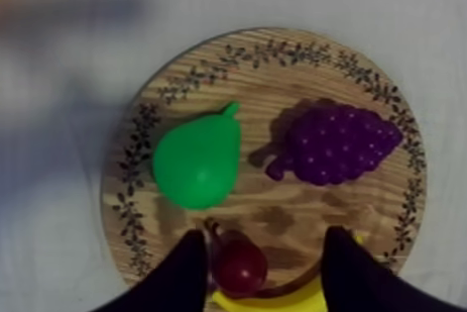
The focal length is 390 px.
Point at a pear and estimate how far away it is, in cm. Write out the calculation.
Position in the image: (195, 162)
Edge pixels: (157, 183), (239, 147)
Apparent size = √((239 − 157)² + (183 − 147)²) = 90 px
True size ≈ 7.2 cm
Depth = focal length × true size ÷ apparent size = 390 × 7.2 ÷ 90 = 31.2 cm
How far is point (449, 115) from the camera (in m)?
0.416
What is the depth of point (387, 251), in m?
0.420
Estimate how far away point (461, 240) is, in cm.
45.6
